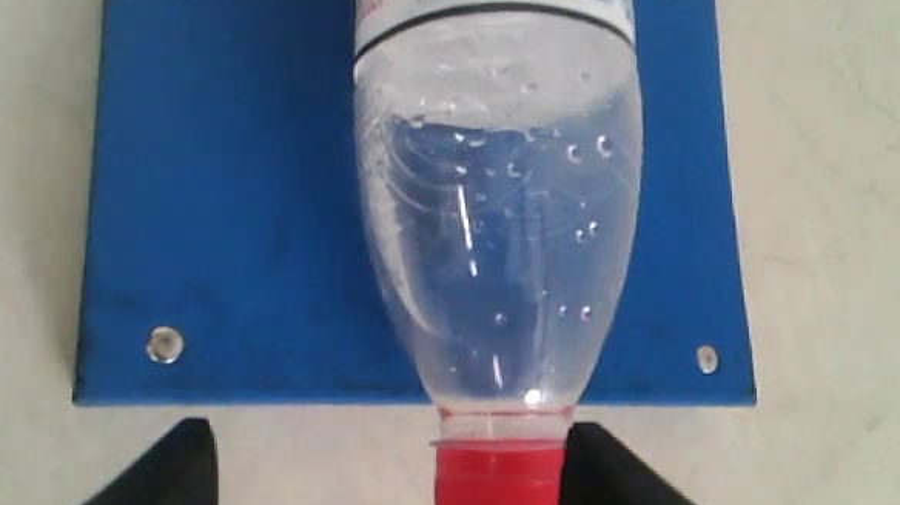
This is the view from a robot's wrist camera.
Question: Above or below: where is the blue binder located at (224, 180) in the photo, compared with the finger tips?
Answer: above

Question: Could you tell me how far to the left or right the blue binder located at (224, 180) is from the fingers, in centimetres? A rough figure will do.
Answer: 4 cm left

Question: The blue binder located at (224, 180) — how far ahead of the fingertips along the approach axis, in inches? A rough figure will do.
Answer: 3 in

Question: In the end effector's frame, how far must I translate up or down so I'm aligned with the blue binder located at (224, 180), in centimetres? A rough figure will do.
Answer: 3 cm up

